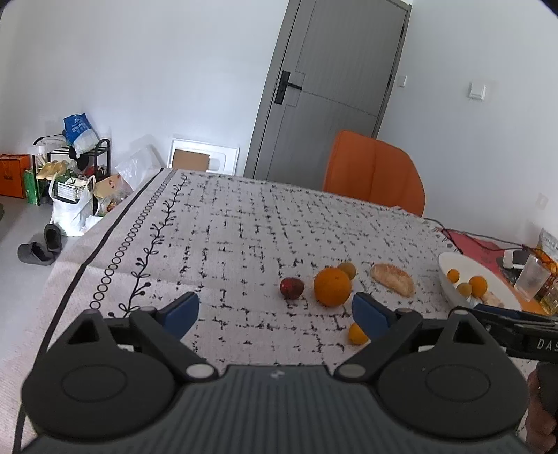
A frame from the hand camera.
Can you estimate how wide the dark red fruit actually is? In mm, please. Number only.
25

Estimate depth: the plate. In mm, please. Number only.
389

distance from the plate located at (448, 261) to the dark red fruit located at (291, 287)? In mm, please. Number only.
320

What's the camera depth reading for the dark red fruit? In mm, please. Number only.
258

